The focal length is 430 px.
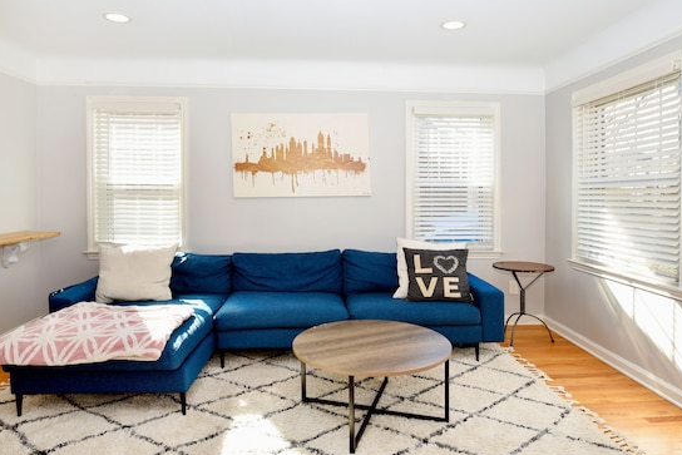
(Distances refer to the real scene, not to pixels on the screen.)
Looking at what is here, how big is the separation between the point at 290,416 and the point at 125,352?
96 centimetres

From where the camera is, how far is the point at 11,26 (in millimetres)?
3107

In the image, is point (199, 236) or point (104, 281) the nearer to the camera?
point (104, 281)

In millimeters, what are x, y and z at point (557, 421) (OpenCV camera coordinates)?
(1186, 1066, 2403)

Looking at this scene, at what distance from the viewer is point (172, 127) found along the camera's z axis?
12.7 feet

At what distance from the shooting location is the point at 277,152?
3.94 metres

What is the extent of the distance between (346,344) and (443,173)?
7.28 ft

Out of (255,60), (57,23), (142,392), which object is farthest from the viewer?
(255,60)

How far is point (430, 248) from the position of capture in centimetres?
355

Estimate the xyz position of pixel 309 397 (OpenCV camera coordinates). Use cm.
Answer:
(-19, 103, 264)

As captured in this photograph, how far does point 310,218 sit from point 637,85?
8.81 ft

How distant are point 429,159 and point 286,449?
9.31 feet

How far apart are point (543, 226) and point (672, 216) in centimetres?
149

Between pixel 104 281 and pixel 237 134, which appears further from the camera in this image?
pixel 237 134

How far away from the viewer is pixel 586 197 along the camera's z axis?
3579 mm

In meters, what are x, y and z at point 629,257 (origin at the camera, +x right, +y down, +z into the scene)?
(2.03, 0.21, 3.08)

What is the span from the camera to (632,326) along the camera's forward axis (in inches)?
120

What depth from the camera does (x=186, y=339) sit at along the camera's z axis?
258 centimetres

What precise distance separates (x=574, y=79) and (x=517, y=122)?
0.61m

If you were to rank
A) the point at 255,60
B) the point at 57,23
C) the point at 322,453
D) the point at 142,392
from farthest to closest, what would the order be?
the point at 255,60
the point at 57,23
the point at 142,392
the point at 322,453

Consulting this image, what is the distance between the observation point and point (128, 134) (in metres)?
3.86

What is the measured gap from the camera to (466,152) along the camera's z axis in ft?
13.5
